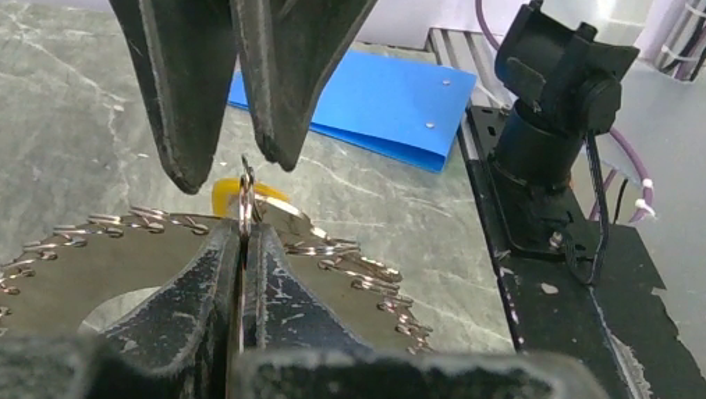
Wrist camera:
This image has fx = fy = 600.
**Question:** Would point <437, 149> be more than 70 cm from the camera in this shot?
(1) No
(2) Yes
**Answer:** 1

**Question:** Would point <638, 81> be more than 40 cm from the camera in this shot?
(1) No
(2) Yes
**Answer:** 2

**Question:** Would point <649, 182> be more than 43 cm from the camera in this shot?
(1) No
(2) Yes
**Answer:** 2

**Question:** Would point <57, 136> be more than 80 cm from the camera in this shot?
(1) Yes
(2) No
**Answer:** 2

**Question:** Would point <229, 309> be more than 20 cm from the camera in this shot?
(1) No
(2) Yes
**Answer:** 1

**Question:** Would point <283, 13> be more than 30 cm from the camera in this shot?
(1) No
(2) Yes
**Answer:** 1

